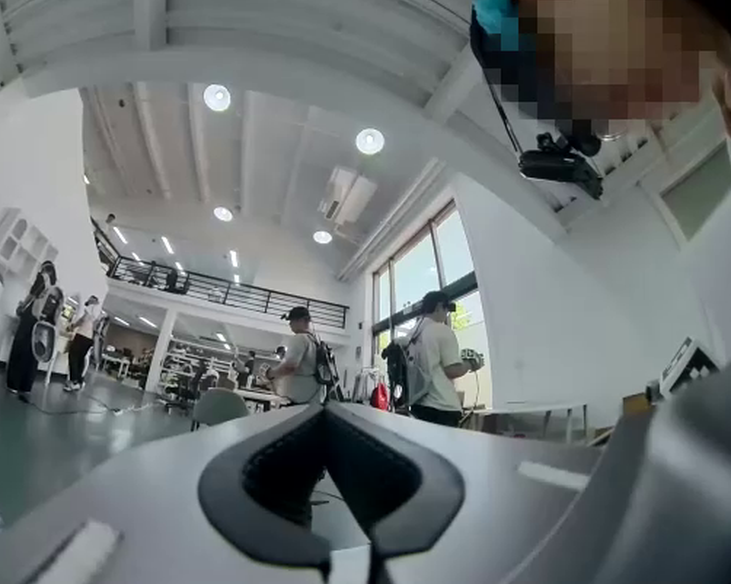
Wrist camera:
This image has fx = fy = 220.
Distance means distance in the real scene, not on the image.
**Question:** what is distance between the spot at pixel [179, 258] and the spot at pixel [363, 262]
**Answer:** approx 22.4 feet

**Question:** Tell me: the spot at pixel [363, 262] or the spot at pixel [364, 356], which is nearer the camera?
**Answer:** I'd say the spot at pixel [364, 356].

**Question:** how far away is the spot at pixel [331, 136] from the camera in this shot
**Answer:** About 14.2 feet from the camera.

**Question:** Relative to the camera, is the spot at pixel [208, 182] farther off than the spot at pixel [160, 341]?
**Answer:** Yes.

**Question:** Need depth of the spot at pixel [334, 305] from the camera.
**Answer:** I'd say 23.5 feet.

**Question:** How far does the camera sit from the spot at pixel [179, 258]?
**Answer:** It's roughly 20.9 feet from the lens.

